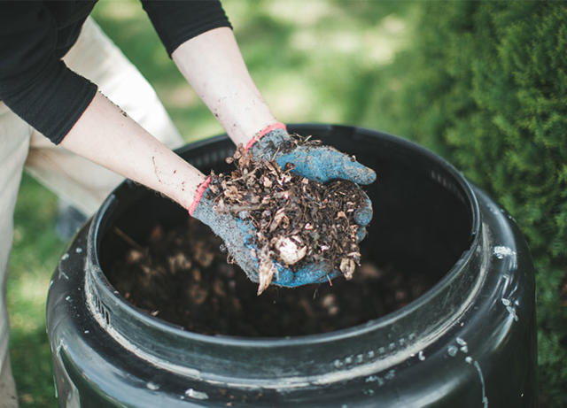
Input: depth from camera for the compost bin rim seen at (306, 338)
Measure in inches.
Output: Around 38.1 inches.
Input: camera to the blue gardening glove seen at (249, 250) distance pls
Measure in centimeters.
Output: Around 111.2 centimeters.
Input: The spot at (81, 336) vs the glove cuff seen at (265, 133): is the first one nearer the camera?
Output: Yes.
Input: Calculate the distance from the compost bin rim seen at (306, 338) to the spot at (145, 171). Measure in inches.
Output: Around 14.2 inches.
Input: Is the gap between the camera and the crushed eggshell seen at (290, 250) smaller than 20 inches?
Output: No.
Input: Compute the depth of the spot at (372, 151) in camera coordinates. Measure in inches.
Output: Around 54.4 inches.
